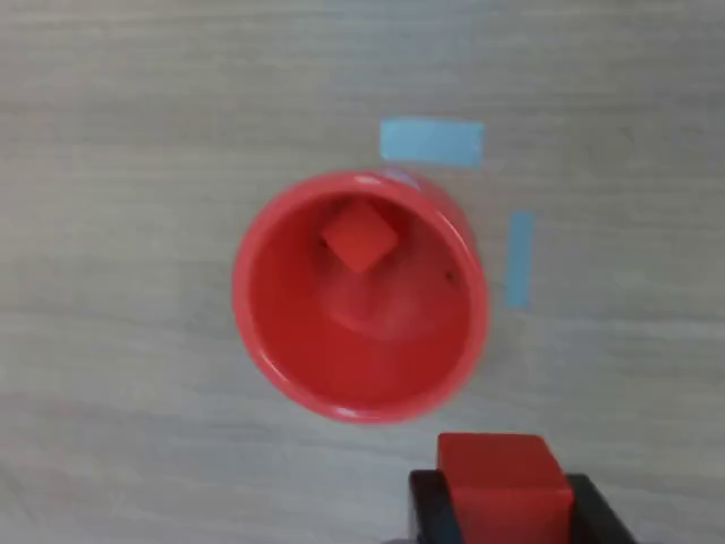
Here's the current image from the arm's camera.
<question>From this vantage point, how far off is the red bin near x=359, y=298?</question>
<answer>about 32.3 cm</answer>
<question>Would you say point x=210, y=260 lies more than 10 cm from where the camera is? True or false?</question>
<answer>true</answer>
<question>What's the distance to point x=238, y=144 from the camera position?</question>
<answer>about 32.1 cm</answer>
<question>Do you think point x=136, y=430 or point x=513, y=198 is closer to the camera?</question>
<answer>point x=513, y=198</answer>
